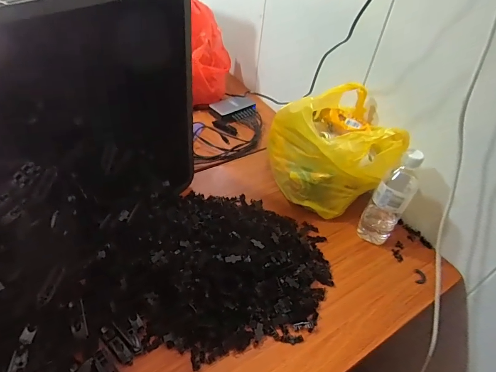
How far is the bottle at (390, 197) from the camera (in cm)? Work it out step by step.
Edges: (420, 150), (365, 241)
Real size ≈ 19.7 cm
Size in the image = √((420 − 365)² + (241 − 150)²) = 106 px
Focal length ≈ 330 px
Distance from the camera = focal length × real size / size in the image = 330 × 19.7 / 106 = 61.3 cm
